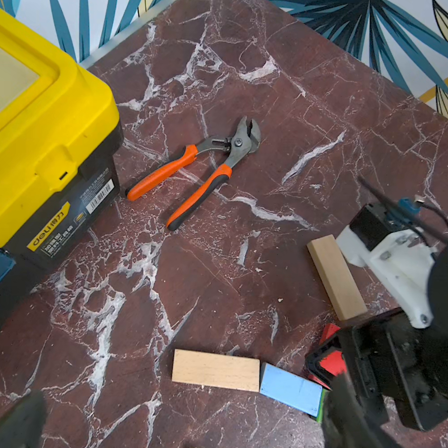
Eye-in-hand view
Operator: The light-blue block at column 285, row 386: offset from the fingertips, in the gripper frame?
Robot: right 10.6 cm / down 18.2 cm / forward 14.6 cm
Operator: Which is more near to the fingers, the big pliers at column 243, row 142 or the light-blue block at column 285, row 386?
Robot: the light-blue block
